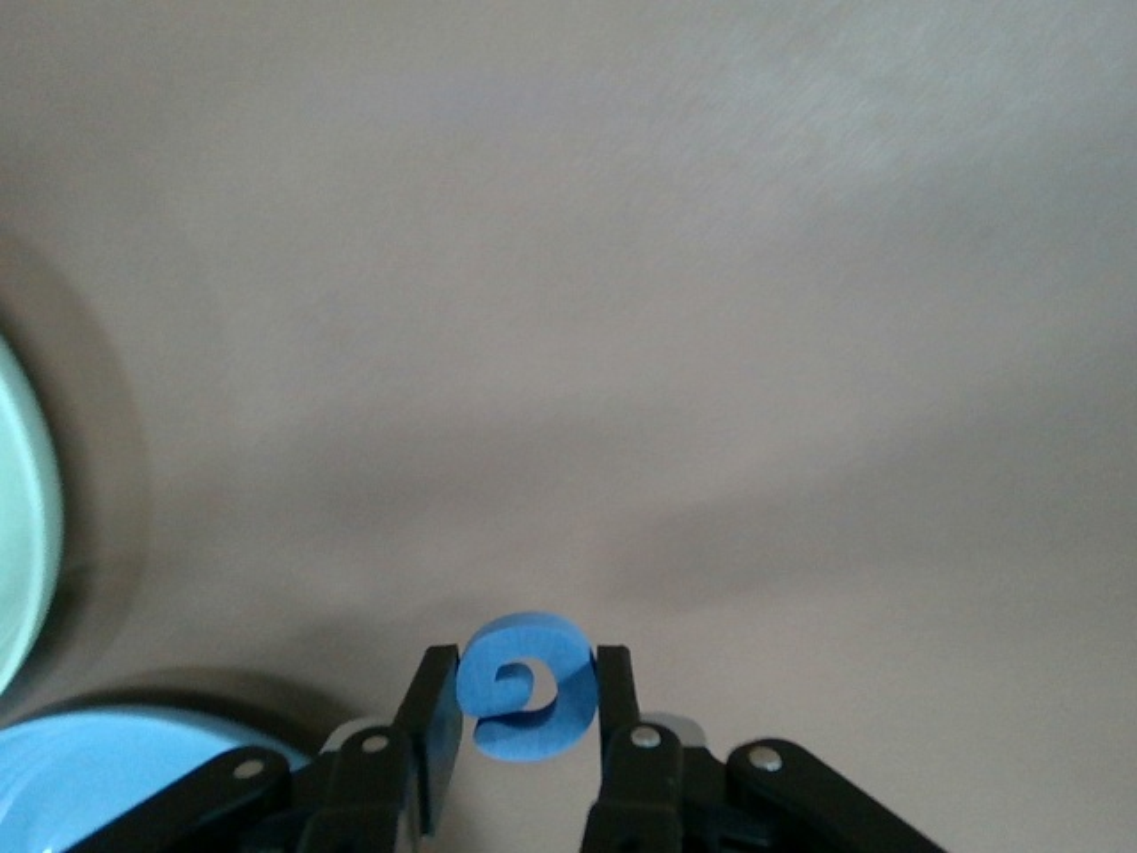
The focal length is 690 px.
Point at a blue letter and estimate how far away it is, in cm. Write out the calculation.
Pixel: (526, 685)
Edge pixels: (518, 615), (536, 762)
Apparent size = √((536 − 518)² + (762 − 615)²) = 148 px
Physical size ≈ 3.2 cm
Depth = focal length × physical size / apparent size = 690 × 3.2 / 148 = 14.9 cm
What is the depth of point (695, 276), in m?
0.205
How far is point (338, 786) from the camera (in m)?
0.103
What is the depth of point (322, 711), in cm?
23.8
